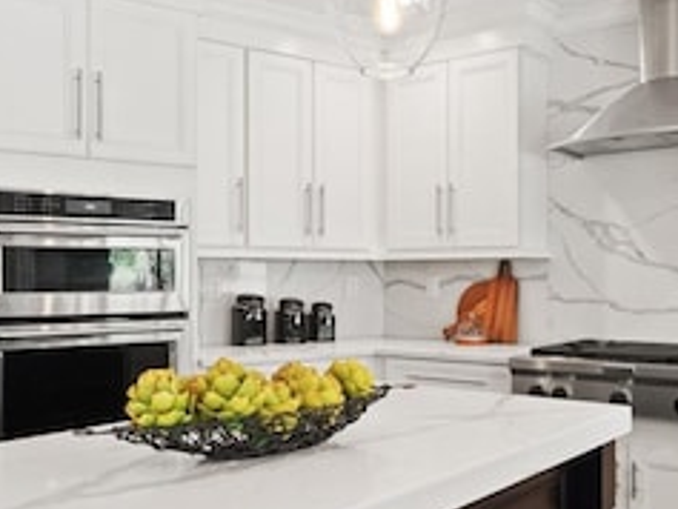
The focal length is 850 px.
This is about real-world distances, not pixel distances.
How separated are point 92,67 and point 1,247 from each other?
78 centimetres

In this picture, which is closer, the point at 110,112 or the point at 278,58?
the point at 110,112

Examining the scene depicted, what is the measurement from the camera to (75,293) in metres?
3.22

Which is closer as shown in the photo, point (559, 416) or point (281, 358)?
point (559, 416)

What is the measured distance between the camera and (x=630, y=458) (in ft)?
10.6

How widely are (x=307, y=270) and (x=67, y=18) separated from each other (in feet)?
6.00

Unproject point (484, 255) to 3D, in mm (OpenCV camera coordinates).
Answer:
(720, 10, 4058)

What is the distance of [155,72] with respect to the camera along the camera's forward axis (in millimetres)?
3537

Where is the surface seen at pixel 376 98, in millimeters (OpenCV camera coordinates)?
(215, -819, 4511)

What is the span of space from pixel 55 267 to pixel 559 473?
2.05m

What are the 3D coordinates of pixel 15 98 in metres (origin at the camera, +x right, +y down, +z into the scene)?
(-1.13, -0.55, 3.17)

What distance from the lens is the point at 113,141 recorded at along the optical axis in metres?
3.40

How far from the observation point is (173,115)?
358cm

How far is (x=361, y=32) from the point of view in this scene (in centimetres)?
206

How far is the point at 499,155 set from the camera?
4.01 m

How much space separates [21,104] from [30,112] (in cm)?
4

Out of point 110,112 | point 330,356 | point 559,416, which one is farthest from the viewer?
point 330,356

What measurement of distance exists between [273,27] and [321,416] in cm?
299

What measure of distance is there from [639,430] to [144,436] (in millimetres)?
2331

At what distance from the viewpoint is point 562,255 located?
161 inches

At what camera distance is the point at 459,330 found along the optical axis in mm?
4310

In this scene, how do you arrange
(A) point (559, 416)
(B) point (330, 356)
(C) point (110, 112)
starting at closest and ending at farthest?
(A) point (559, 416) < (C) point (110, 112) < (B) point (330, 356)

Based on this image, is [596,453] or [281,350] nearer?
[596,453]
